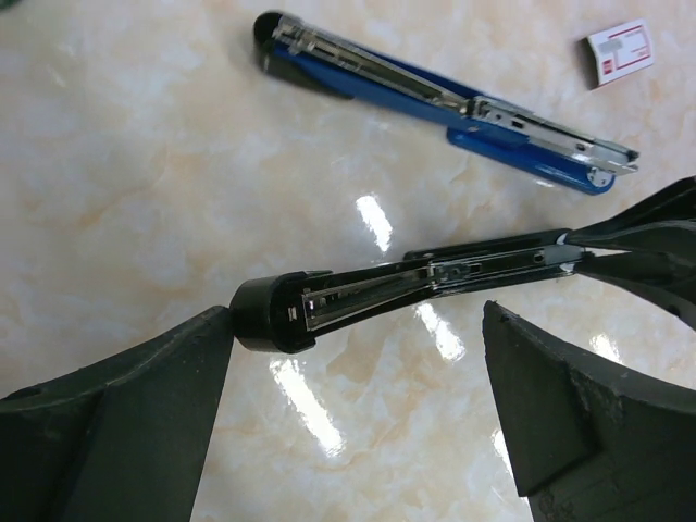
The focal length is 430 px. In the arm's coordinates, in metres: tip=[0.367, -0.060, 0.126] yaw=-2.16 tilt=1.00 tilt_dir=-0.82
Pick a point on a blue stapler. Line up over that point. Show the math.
Blue stapler: pixel (298, 53)
Spot straight below the gripper: (297, 309)
Gap right in the image: about -0.007 m
Gap up in the image: about 0.141 m
Image right, in the arm's axes = (cos(yaw), sin(yaw)) = (cos(-2.16), sin(-2.16)) = (-0.556, -0.831)
Image up, in the arm's axes = (-sin(yaw), cos(yaw)) = (0.831, -0.556)
Move = gap right * image right + gap up * image up = -0.007 * (-0.556, -0.831) + 0.141 * (0.831, -0.556) = (0.121, -0.073) m
New position = tip + move = (0.367, -0.060) + (0.121, -0.073) = (0.488, -0.133) m
Distance to move = sqrt(0.121^2 + (-0.073)^2) = 0.141 m
Lined up before moving (within 0.02 m)? 0.141 >= 0.02, so no
